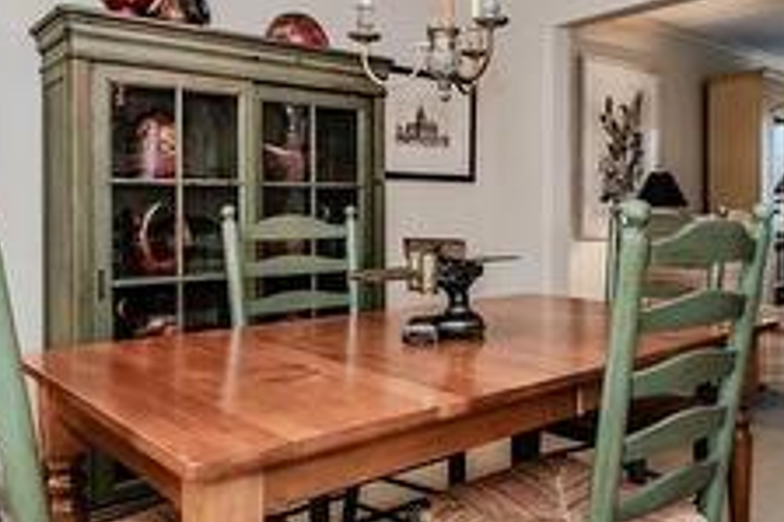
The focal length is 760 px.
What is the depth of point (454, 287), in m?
1.863
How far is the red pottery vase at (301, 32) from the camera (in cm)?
299.6
